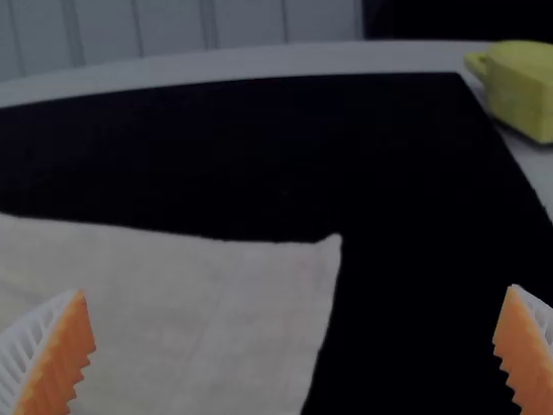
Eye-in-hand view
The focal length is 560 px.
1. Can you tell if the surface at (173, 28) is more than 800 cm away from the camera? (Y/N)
N
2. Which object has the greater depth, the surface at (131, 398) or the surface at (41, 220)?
the surface at (41, 220)
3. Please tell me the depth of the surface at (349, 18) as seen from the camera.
about 341.0 cm
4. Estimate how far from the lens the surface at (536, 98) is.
about 58.7 cm
